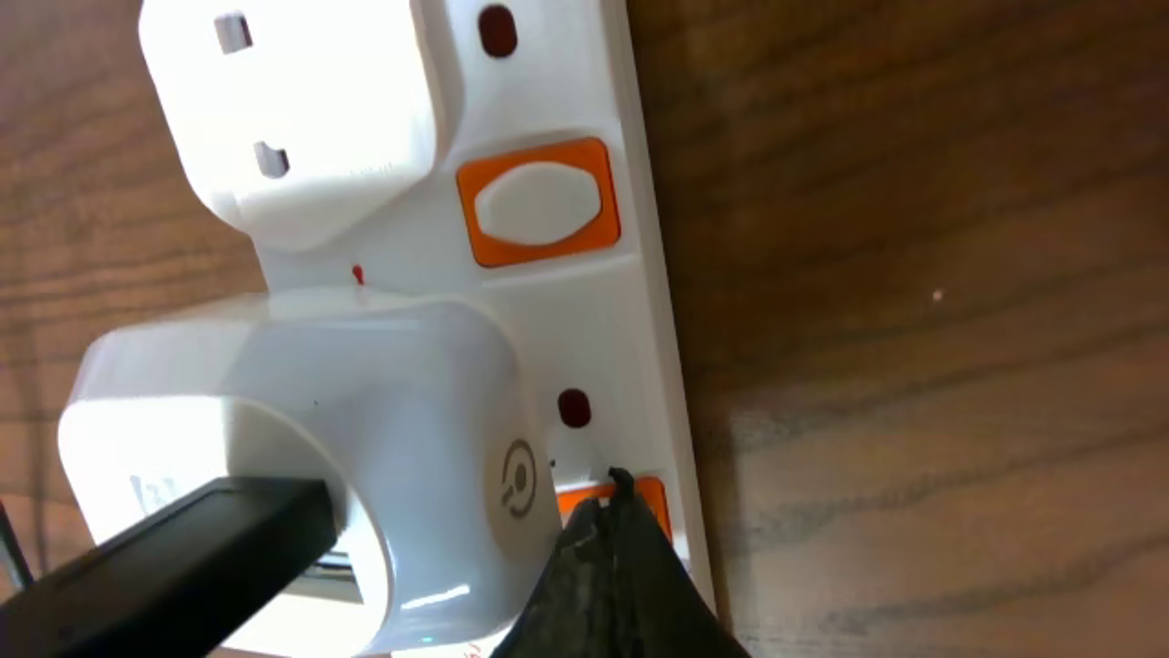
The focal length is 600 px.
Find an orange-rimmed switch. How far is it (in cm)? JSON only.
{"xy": [537, 198], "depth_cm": 8.5}
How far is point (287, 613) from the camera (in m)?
0.07
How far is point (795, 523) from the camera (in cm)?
11.4
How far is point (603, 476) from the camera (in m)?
0.10
